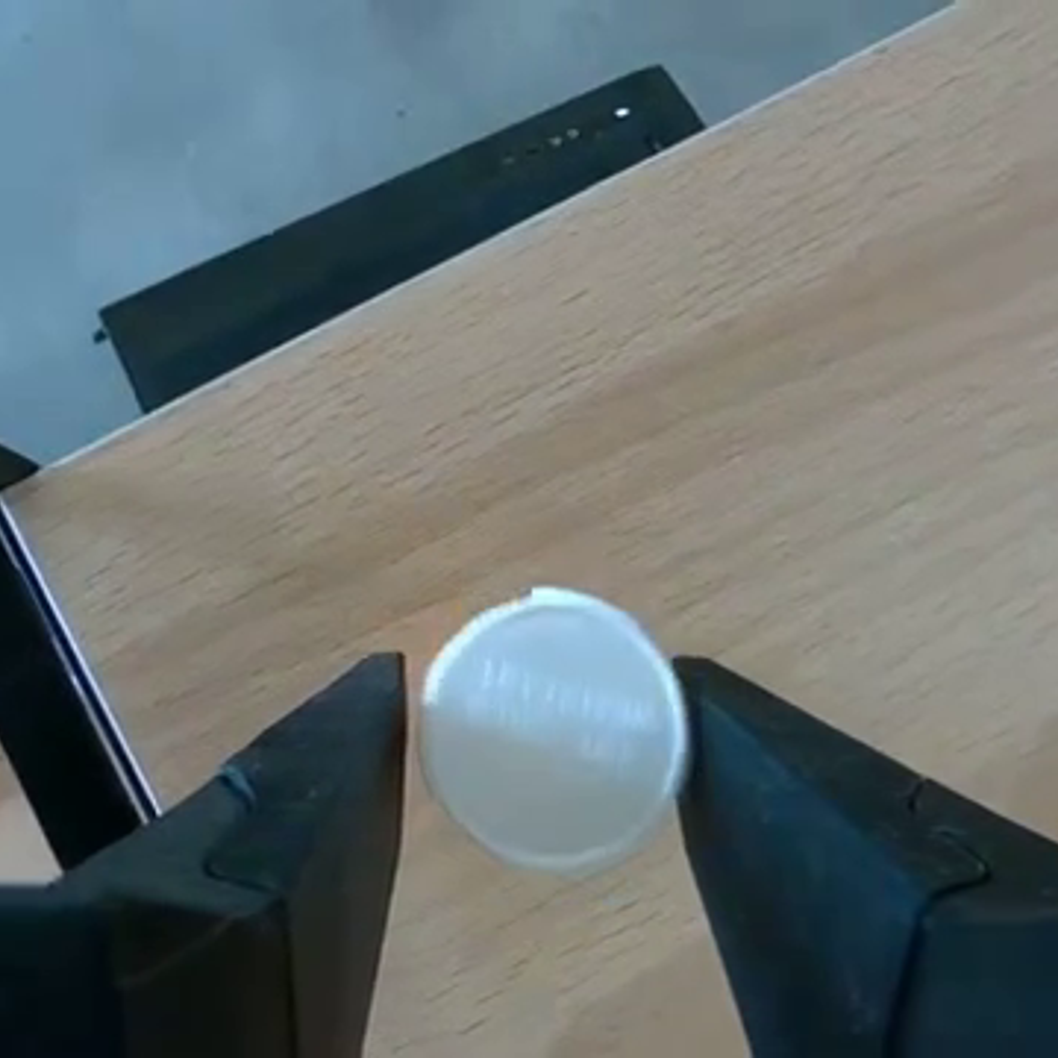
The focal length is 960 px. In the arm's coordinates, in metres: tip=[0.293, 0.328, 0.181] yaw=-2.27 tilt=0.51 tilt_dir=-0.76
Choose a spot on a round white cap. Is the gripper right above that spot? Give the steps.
Round white cap: at (551, 730)
Spot straight below the gripper: (555, 703)
Gap right in the picture ≈ -0.003 m
Gap up in the picture ≈ -0.003 m
Picture right, in the arm's axes = (cos(yaw), sin(yaw)) = (cos(-2.27), sin(-2.27)) = (-0.644, -0.765)
Picture up, in the arm's axes = (-sin(yaw), cos(yaw)) = (0.765, -0.644)
Move = gap right * picture right + gap up * picture up = -0.003 * (-0.644, -0.765) + (-0.003) * (0.765, -0.644) = (0.000, 0.004) m
New position = tip + move = (0.293, 0.328) + (0.000, 0.004) = (0.293, 0.332) m
Distance to move = sqrt(0.000^2 + 0.004^2) = 0.004 m
Lined up (within 0.02 m)? 0.004 < 0.02, so yes
